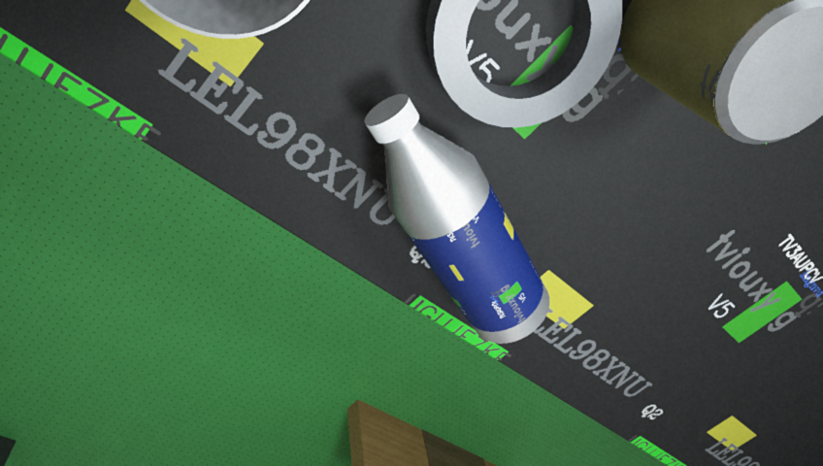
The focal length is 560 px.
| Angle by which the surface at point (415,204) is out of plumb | 53° |
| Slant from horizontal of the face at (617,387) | 0° |
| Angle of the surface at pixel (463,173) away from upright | 37° |
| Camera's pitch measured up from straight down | 35° |
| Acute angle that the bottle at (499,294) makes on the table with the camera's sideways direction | 61° |
